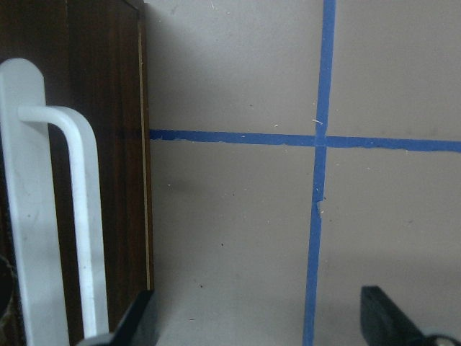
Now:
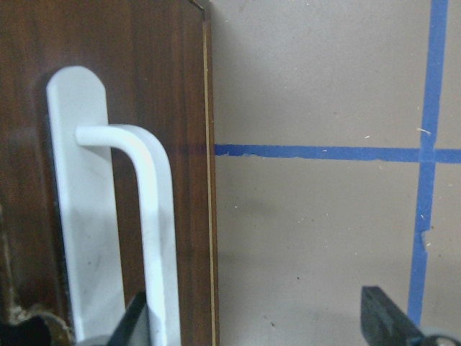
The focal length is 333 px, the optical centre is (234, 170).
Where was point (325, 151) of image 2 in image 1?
[243, 136]
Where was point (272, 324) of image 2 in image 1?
[201, 286]
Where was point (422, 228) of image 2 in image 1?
[317, 199]
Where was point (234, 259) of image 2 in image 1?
[167, 231]
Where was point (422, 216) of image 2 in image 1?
[317, 189]
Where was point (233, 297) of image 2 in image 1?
[166, 264]
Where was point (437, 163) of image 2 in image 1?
[328, 148]
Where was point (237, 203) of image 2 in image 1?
[170, 182]
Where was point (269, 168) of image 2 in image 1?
[197, 151]
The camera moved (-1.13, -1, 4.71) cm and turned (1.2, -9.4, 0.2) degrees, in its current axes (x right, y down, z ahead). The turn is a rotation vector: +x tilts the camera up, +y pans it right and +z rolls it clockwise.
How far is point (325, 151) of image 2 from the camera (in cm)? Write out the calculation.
Match in image 1: (243, 136)
Lens distortion: small
With the camera's turn undone = (243, 136) rotated by (-1.2, 9.4, -0.2) degrees = (298, 142)
Disparity in x = 298 − 325 = -27 px
Pixels from centre = 298 − 234 = 64 px
Depth = (focal length × move right − pixels from centre × move ahead) / disparity = (333 × (-1.13) − 64 × 4.71) / (-27) = (-376.29 − 301.44) / (-27) = -677.73 / (-27) = 25.1 cm
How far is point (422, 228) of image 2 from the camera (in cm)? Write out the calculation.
Match in image 1: (317, 199)
Lens distortion: small
With the camera's turn undone = (317, 199) rotated by (-1.2, 9.4, -0.2) degrees = (378, 208)
Disparity in x = 378 − 422 = -44 px
Pixels from centre = 378 − 234 = 144 px
Depth = (focal length × move right − pixels from centre × move ahead) / disparity = (333 × (-1.13) − 144 × 4.71) / (-44) = (-376.29 − 678.24) / (-44) = -1054.53 / (-44) = 24.0 cm
